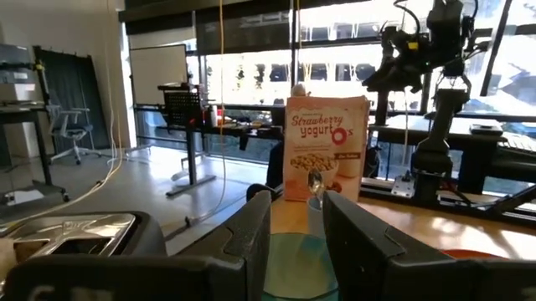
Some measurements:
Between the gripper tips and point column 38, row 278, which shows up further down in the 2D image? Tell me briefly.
Point column 38, row 278 is further down in the 2D image.
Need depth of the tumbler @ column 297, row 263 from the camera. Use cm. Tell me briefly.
The depth is 25.5 centimetres.
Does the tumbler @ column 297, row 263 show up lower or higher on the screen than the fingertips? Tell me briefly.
In the picture, the tumbler @ column 297, row 263 appears lower than the fingertips.
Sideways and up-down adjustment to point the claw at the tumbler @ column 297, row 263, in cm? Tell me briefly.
Adjust 1.5 centimetres to the right and 13.0 centimetres down.
